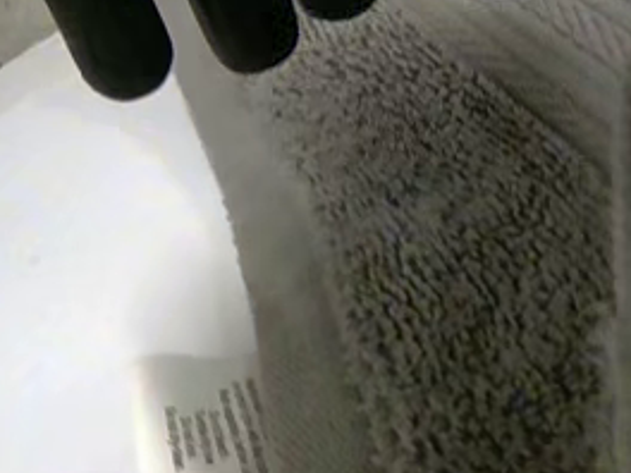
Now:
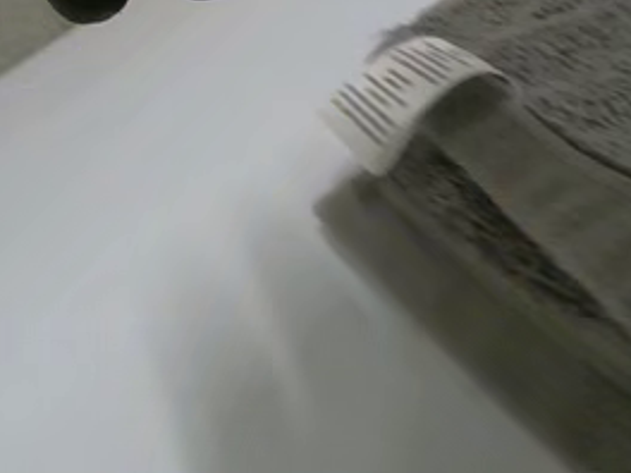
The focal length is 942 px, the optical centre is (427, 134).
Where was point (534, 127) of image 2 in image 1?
moved
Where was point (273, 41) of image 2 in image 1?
out of view
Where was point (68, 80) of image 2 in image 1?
out of view
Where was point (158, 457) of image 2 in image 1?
out of view
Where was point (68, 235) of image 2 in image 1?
out of view
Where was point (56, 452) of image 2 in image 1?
out of view
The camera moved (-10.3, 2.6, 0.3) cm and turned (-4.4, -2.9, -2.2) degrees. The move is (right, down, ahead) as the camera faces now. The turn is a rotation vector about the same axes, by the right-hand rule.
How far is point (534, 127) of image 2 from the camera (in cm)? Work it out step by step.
In image 1: it moved, so can't triangulate
Depth by eye ≈ 20.8 cm
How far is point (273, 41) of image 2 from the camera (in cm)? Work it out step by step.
In image 1: out of view, so can't triangulate
Depth by eye ≈ 38.4 cm
